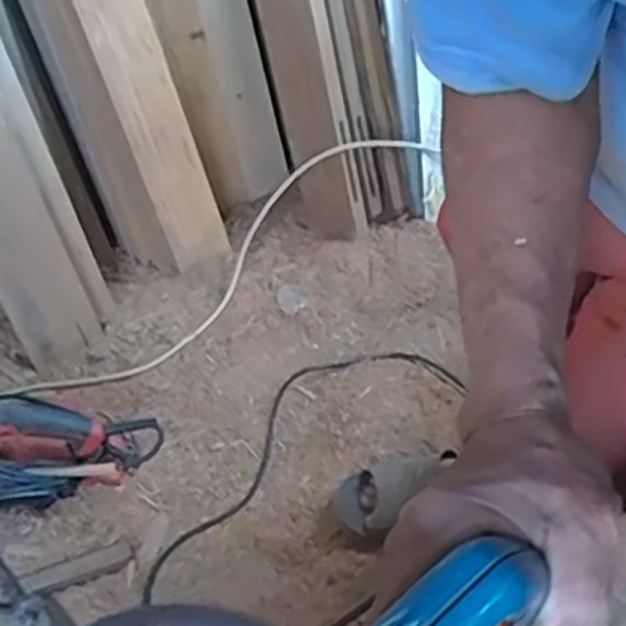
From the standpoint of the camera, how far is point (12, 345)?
4.557 feet

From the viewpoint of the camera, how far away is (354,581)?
3.652 ft

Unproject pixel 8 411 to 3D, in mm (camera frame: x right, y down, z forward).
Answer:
(-388, 125, 1093)

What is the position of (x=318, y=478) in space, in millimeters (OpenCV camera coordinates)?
(8, 238, 1214)

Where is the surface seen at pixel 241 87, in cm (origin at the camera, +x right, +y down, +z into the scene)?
(-12.9, -40.9, 155.9)

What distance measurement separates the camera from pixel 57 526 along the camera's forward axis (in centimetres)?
113.9

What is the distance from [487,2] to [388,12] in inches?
41.83

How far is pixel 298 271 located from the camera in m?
1.474

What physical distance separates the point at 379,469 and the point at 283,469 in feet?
0.453

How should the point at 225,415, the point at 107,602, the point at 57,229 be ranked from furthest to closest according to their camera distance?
the point at 57,229 → the point at 225,415 → the point at 107,602

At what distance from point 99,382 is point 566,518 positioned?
1096 mm

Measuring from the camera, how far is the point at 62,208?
1417mm

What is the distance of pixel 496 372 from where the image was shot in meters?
0.383

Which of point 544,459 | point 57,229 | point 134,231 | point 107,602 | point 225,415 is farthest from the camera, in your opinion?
point 134,231

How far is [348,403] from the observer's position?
129.2 cm

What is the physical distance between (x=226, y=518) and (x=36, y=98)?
0.743 meters

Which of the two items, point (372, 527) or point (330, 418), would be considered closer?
point (372, 527)

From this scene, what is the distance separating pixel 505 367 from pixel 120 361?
3.442 feet

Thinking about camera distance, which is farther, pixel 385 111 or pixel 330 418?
pixel 385 111

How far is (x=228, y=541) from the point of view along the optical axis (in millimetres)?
1151

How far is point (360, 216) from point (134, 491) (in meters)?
0.634

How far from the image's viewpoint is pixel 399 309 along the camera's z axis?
1.430m

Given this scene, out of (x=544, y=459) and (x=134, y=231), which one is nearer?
(x=544, y=459)
